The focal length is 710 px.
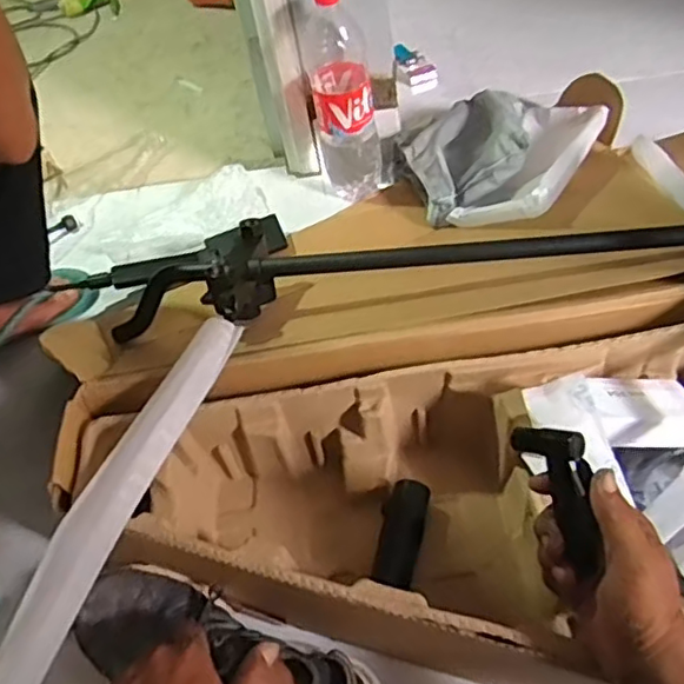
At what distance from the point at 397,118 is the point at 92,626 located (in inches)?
30.70

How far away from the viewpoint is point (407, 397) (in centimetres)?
76.0

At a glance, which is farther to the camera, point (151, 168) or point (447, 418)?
point (151, 168)

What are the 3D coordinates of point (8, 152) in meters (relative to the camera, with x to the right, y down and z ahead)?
(-0.281, -0.162, 0.613)

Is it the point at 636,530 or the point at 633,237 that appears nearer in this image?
the point at 636,530

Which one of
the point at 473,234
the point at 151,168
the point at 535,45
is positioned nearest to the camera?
the point at 473,234

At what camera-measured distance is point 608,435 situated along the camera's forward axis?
0.650m

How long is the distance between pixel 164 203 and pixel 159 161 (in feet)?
0.644

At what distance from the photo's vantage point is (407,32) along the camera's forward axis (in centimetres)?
163.9

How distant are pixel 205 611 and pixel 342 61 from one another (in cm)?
72.1

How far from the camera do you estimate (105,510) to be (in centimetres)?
64.4

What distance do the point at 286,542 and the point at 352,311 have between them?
0.879ft

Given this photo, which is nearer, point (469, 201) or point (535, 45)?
point (469, 201)

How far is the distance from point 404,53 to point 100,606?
3.422 feet

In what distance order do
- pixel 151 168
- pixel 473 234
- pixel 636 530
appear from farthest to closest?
pixel 151 168
pixel 473 234
pixel 636 530

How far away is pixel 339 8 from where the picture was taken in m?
0.875

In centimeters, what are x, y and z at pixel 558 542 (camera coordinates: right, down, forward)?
(16.5, 15.0, 54.2)

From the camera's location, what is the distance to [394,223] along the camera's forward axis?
1.034 metres

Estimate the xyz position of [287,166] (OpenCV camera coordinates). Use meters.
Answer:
(-0.087, -0.290, 1.157)

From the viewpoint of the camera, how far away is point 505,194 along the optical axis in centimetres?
100.0

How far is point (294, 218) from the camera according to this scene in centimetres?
108.3

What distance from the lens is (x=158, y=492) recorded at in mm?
694

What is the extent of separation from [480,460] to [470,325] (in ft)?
0.488
